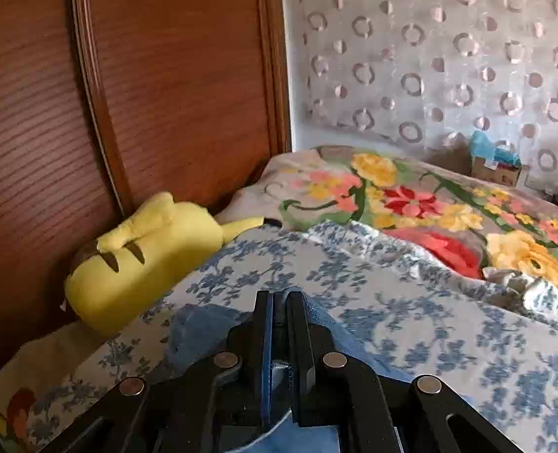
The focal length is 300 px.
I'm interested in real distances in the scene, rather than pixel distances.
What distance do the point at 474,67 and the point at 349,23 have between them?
2.738 feet

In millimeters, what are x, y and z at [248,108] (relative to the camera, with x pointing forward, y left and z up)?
(1068, 112, 432)

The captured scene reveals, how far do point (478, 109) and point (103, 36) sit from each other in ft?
6.224

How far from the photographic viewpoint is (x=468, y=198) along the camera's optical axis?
1.065m

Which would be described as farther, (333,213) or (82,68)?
(333,213)

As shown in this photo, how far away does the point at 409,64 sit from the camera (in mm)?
1588

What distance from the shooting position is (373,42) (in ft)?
5.370

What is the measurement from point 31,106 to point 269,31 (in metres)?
0.890

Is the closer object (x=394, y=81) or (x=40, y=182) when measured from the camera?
(x=40, y=182)

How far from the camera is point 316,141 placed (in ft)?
7.710

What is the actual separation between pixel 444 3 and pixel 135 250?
75.74 inches

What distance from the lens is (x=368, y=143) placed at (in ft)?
6.845

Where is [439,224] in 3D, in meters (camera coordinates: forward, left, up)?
(0.977, -0.559, 0.007)

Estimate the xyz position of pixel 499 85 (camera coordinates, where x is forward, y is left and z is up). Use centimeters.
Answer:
(131.9, -128.5, 81.8)

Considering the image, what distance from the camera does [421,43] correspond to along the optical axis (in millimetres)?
1459

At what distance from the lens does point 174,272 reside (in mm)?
680

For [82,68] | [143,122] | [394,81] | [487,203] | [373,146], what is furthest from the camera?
[373,146]

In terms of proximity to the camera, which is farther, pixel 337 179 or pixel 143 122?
pixel 337 179

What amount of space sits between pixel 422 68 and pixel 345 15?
59.7 centimetres

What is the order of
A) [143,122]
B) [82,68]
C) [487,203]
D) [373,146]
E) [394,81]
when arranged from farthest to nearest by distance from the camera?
[373,146] → [394,81] → [487,203] → [143,122] → [82,68]

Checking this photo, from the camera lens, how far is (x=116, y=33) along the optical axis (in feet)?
1.838

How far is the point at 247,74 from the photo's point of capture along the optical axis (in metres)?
1.009

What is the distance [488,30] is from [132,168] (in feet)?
6.164
